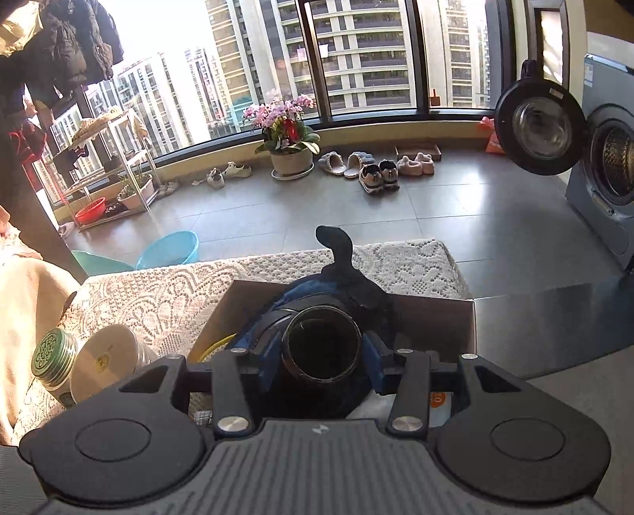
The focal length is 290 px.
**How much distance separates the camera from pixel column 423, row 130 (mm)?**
It's about 1765 millimetres away.

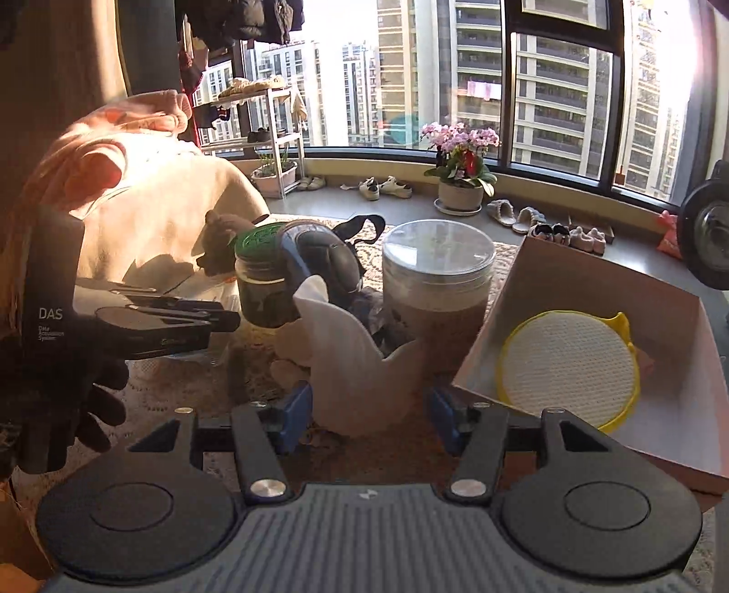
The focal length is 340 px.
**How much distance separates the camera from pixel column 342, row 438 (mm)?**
It's about 219 millimetres away.

